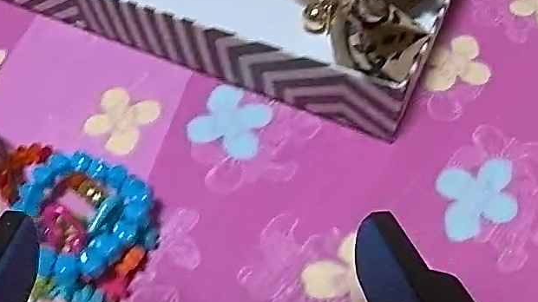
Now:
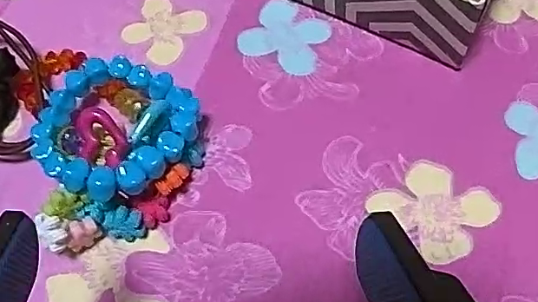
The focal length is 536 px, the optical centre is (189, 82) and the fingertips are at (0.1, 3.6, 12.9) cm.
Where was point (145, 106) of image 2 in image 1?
[103, 198]
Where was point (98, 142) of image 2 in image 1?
[62, 233]
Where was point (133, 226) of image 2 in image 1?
out of view
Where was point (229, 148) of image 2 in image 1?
[180, 230]
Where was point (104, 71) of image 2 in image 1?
[67, 166]
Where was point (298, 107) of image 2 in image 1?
[240, 189]
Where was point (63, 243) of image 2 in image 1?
out of view
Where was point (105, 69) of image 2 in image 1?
[67, 164]
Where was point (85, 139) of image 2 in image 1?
[51, 230]
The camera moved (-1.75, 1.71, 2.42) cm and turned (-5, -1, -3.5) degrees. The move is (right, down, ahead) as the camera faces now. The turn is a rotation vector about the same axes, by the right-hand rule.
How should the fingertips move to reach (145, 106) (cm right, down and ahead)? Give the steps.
Same point in image 1: (103, 198)
Lens distortion: small
Without the rotation = (103, 198) rotated by (5, 1, 3.5) degrees = (108, 145)
Parallax in y = 145 − 106 = 39 px
Pixels from centre = 145 − 82 = 63 px
Depth = (focal length × move down − pixels from centre × move ahead) ÷ parallax = (536 × 1.71 − 63 × 2.42) ÷ 39 = (916.56 − 152.46) ÷ 39 = 764.1 ÷ 39 = 19.6 cm
Right of the camera = (x − centre x) × depth ÷ focal length = (145 − 189) × 19.6 ÷ 536 = -1.6 cm
Down from the camera = (y − centre y) × depth ÷ focal length = (106 − 82) × 19.6 ÷ 536 = 0.9 cm
From the fingertips = (right, down, depth) − fingertips = (-1.6, 0.9, 19.6) − (0.1, 3.6, 12.9) = (-1.7, -2.7, 6.7) cm
If I closed now, would that point be between the fingertips? no
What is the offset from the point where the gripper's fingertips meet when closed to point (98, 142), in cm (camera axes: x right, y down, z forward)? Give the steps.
Same point in image 1: (62, 233)
Lens distortion: too large to triangulate
Depth by eye ≈ 17.2 cm
Right of the camera = (x − centre x) × depth ÷ focal length = (98 − 189) × 17.2 ÷ 536 = -2.9 cm
Down from the camera = (y − centre y) × depth ÷ focal length = (142 − 82) × 17.2 ÷ 536 = 1.9 cm
From the fingertips = (right, down, depth) − fingertips = (-2.9, 1.9, 17.2) − (0.1, 3.6, 12.9) = (-3.0, -1.7, 4.3) cm
If I closed now, would that point be between the fingertips? no
